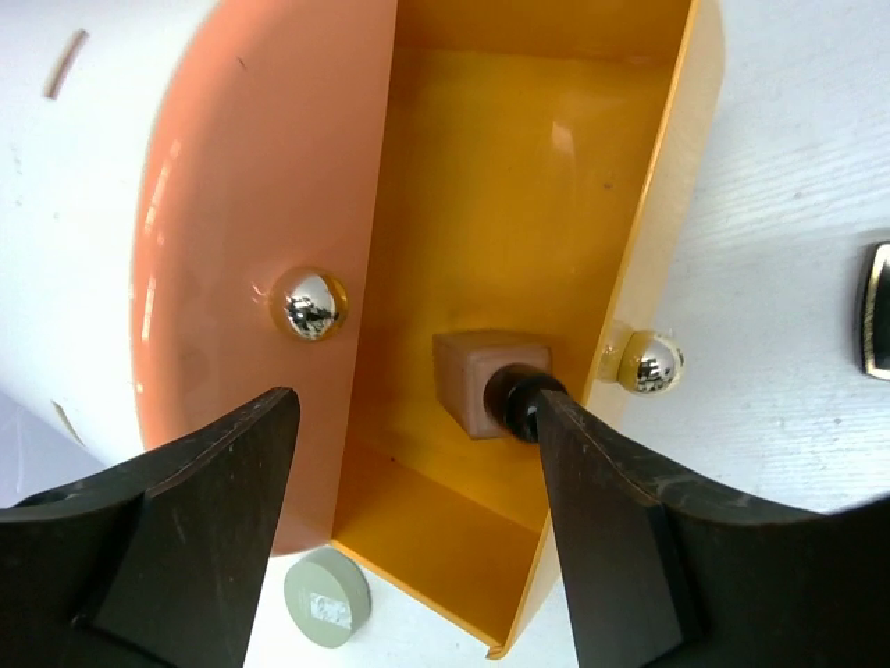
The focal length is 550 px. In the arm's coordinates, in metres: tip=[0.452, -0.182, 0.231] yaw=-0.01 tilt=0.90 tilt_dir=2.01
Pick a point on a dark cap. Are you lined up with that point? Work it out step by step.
Dark cap: at (518, 400)
Going straight down, the gripper lands at: (490, 373)
Gap right in the image: about 0.015 m
Gap up in the image: about -0.006 m
Image right, in the arm's axes = (cos(yaw), sin(yaw)) = (cos(-0.01), sin(-0.01)) = (1.000, -0.010)
Image up, in the arm's axes = (-sin(yaw), cos(yaw)) = (0.010, 1.000)
Move = gap right * image right + gap up * image up = 0.015 * (1.000, -0.010) + (-0.006) * (0.010, 1.000) = (0.015, -0.006) m
New position = tip + move = (0.452, -0.182) + (0.015, -0.006) = (0.467, -0.188) m
Distance to move = sqrt(0.015^2 + (-0.006)^2) = 0.016 m
Lined up (within 0.02 m)? 0.016 < 0.02, so yes
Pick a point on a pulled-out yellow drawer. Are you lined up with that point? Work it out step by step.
Pulled-out yellow drawer: at (515, 167)
Going straight down, the gripper lands at: (490, 373)
Gap right in the image: about -0.013 m (measured in the arm's xy plane; from this camera angle, the point appears right of the landing spot)
Gap up in the image: about 0.082 m
Image right, in the arm's axes = (cos(yaw), sin(yaw)) = (cos(-0.01), sin(-0.01)) = (1.000, -0.010)
Image up, in the arm's axes = (-sin(yaw), cos(yaw)) = (0.010, 1.000)
Move = gap right * image right + gap up * image up = -0.013 * (1.000, -0.010) + 0.082 * (0.010, 1.000) = (-0.012, 0.082) m
New position = tip + move = (0.452, -0.182) + (-0.012, 0.082) = (0.440, -0.100) m
Distance to move = sqrt((-0.012)^2 + 0.082^2) = 0.083 m
Lined up (within 0.02 m)? 0.083 >= 0.02, so no
